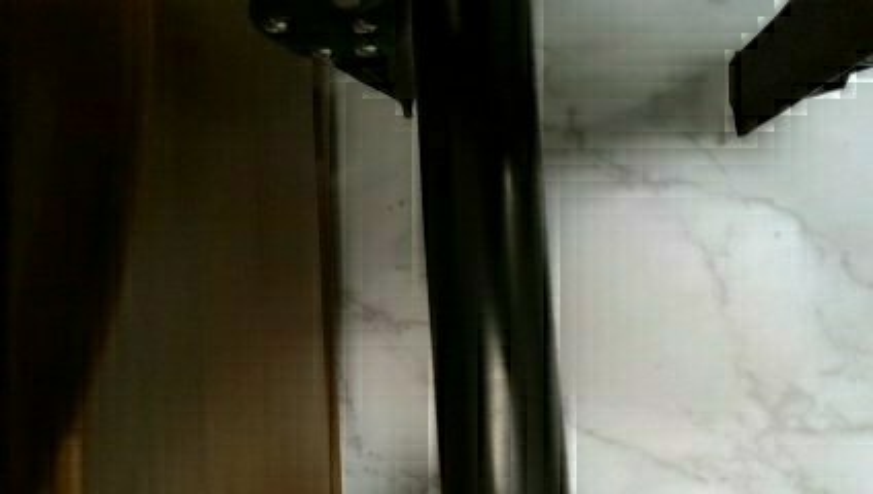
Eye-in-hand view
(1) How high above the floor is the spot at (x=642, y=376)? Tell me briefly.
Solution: Measured up from the floor, the spot at (x=642, y=376) is at 0.0 centimetres.
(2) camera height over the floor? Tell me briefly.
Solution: The lens's height over the floor is 18.8 centimetres.
